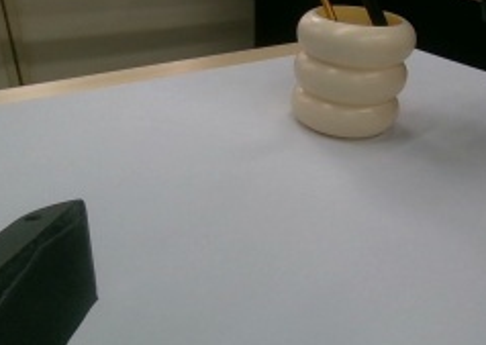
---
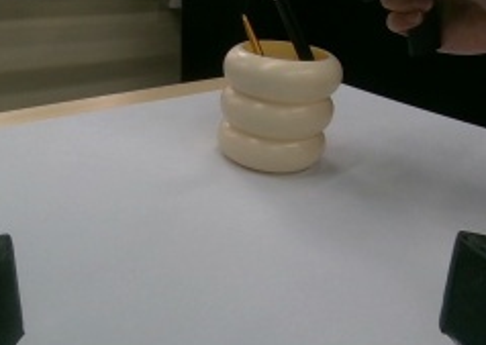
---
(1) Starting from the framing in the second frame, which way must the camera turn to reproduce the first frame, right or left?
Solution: left
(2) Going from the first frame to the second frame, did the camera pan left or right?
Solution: right
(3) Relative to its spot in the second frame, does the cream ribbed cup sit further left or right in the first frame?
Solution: right
